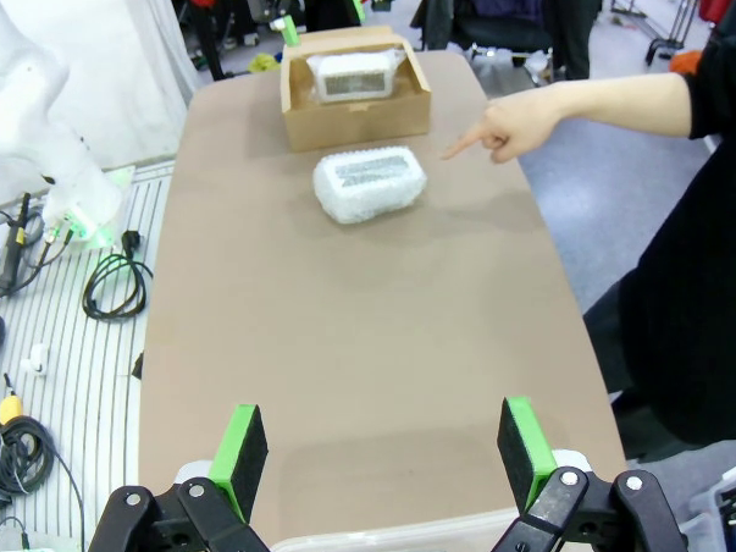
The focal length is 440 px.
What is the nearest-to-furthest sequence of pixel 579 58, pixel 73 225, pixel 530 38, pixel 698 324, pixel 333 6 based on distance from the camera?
1. pixel 698 324
2. pixel 73 225
3. pixel 333 6
4. pixel 530 38
5. pixel 579 58

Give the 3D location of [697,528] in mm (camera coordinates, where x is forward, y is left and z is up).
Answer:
(966, -1050, -798)

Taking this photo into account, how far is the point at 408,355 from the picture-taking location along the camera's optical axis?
537 millimetres

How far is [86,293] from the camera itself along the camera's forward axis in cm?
75.7

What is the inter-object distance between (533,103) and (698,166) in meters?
2.244

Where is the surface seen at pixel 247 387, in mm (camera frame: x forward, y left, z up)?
(529, 150, -138)

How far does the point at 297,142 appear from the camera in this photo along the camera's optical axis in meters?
0.725

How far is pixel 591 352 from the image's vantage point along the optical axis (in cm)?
51.9

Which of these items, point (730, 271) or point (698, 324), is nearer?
point (730, 271)

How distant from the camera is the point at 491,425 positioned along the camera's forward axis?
0.484 meters

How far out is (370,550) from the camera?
1.258ft

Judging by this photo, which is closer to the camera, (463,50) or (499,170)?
(499,170)

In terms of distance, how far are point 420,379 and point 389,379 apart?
0.120ft

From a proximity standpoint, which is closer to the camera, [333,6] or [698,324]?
[698,324]

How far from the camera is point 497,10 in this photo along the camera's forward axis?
79.00 inches

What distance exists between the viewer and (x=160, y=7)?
1.645 m

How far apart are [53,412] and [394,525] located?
65.0 cm

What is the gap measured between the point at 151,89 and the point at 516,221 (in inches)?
67.75

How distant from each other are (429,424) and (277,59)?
207.5cm

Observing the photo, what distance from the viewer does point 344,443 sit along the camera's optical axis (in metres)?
0.485

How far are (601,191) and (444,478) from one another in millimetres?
1849

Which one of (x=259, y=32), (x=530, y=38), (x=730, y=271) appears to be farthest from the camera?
(x=259, y=32)

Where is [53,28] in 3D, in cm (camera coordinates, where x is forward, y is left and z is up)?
(126.5, 127.0, 100.3)
